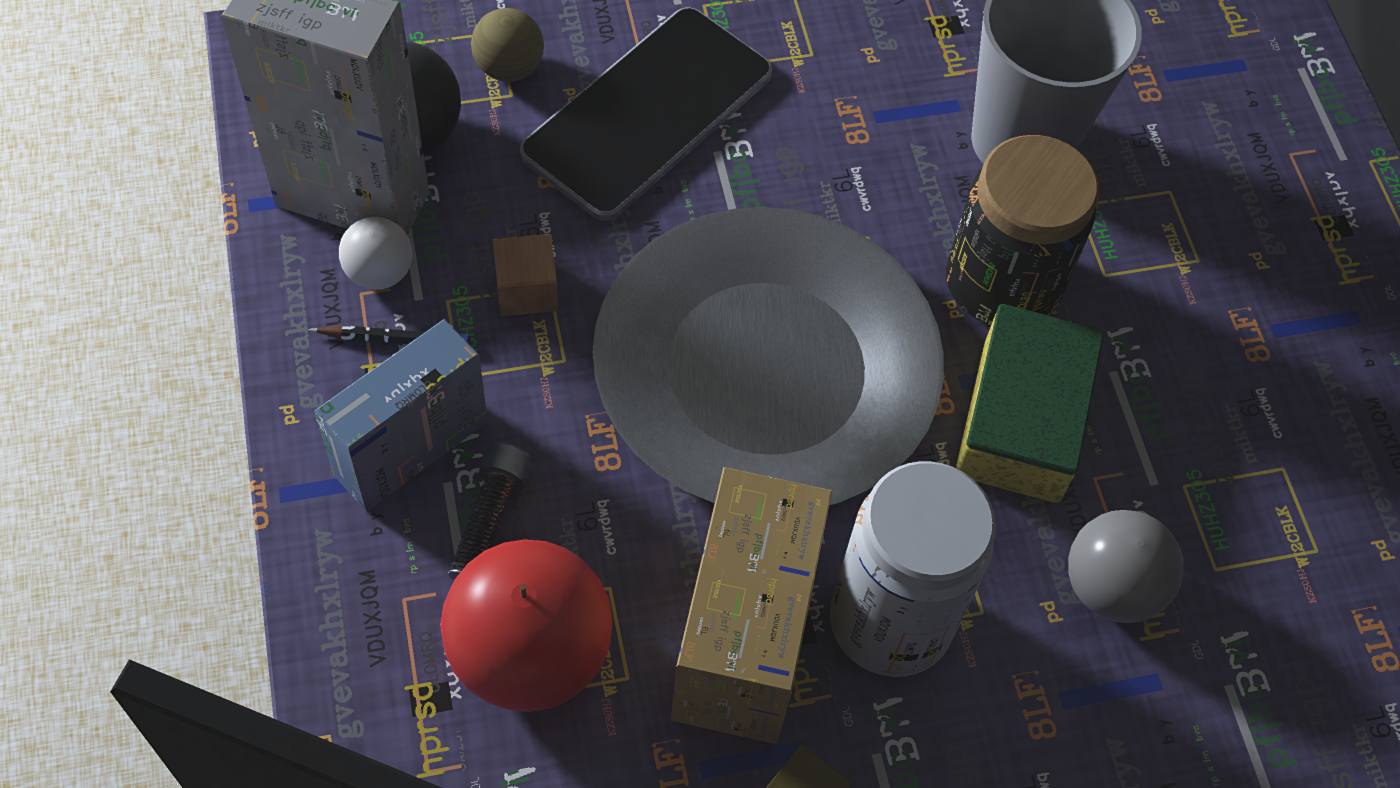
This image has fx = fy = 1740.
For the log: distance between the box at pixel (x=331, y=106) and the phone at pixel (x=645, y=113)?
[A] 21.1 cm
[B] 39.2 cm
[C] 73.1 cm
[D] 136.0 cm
A
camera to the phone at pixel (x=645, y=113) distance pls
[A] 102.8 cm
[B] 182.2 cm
A
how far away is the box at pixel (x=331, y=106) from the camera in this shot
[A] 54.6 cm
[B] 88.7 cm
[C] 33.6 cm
B
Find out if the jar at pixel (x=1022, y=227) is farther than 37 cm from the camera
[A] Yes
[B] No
A
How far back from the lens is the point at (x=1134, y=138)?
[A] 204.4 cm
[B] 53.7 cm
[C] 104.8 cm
C
